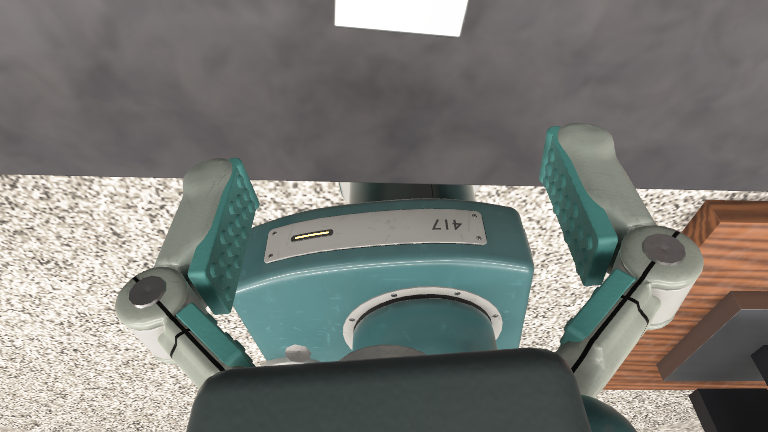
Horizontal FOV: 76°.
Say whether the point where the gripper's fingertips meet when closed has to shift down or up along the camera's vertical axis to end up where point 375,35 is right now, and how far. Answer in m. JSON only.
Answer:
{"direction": "up", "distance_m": 0.083}

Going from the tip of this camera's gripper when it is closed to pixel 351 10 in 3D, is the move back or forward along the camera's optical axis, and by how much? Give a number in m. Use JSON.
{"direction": "forward", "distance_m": 0.107}

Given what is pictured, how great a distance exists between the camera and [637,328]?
0.262 feet

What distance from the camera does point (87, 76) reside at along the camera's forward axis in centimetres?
27.5

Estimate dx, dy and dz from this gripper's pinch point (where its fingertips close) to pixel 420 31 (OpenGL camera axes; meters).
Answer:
(0.015, 0.075, -0.116)

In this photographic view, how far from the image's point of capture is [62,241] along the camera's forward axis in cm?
168.2

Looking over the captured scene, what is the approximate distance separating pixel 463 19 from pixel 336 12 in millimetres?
59

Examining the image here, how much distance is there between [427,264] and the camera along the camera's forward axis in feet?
1.43

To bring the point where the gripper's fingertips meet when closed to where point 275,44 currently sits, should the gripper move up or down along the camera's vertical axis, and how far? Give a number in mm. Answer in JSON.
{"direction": "up", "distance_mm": 79}

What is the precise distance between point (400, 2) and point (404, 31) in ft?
0.05

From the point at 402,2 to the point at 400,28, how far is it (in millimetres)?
12

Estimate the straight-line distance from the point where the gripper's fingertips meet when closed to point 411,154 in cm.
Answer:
20.6

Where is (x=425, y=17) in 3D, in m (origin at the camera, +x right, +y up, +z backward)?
(0.019, 0.092, -0.230)

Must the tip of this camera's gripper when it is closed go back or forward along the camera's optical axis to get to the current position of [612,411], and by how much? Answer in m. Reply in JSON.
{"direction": "back", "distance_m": 0.061}

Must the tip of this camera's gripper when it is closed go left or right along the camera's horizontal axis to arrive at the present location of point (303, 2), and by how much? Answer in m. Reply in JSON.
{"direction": "left", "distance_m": 0.043}

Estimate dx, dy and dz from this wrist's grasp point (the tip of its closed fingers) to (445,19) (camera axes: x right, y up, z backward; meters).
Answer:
(0.026, 0.079, -0.112)

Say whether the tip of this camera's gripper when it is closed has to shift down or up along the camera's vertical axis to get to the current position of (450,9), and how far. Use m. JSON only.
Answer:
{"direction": "up", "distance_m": 0.083}

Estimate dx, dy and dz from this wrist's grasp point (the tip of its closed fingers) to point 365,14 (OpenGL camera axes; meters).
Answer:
(-0.011, 0.081, -0.109)

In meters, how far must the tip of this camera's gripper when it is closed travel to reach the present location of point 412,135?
0.20

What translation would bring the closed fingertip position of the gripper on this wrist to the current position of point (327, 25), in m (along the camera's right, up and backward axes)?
(-0.032, 0.086, -0.137)
